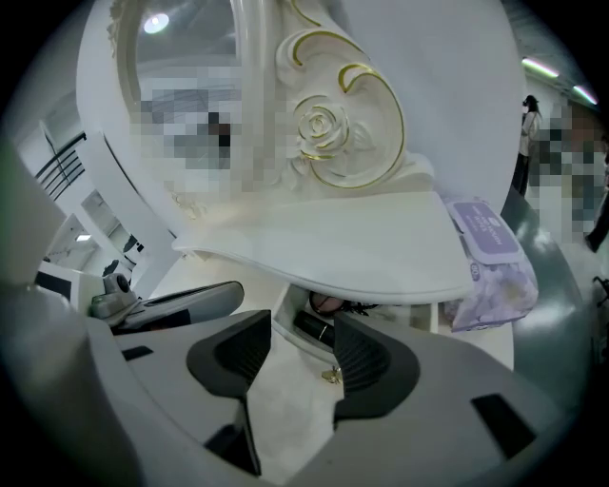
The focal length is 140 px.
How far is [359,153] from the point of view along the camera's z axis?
140mm

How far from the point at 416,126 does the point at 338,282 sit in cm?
17.6

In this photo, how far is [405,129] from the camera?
0.323 feet

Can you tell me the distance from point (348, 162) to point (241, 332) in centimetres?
18.8

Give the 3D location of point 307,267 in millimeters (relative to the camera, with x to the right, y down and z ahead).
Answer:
(5, 24, 131)

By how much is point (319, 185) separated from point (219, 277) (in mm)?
318

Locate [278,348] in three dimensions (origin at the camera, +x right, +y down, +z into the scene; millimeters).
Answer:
(-32, 144, 165)

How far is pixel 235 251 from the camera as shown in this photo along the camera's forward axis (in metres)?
0.200

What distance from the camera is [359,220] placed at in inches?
6.01

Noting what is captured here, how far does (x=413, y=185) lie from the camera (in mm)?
137

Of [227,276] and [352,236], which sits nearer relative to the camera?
[352,236]

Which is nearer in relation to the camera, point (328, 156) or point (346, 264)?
point (346, 264)

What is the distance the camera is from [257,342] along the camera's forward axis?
0.076m

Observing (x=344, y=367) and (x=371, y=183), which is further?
(x=371, y=183)

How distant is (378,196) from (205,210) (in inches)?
17.81

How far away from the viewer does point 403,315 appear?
126mm

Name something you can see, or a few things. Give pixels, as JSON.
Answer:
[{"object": "black tube", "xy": [312, 328]}, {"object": "purple wipes pack", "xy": [486, 247]}, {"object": "small drawer", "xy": [303, 345]}]

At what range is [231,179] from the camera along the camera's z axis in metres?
0.233
